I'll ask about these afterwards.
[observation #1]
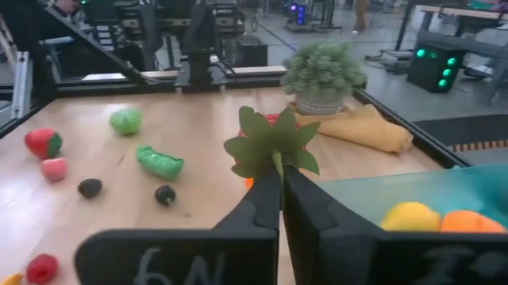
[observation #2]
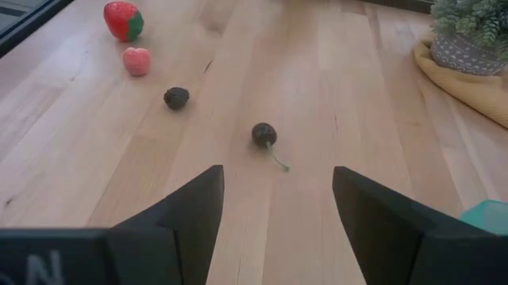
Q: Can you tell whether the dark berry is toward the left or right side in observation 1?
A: left
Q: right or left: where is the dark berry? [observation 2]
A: left
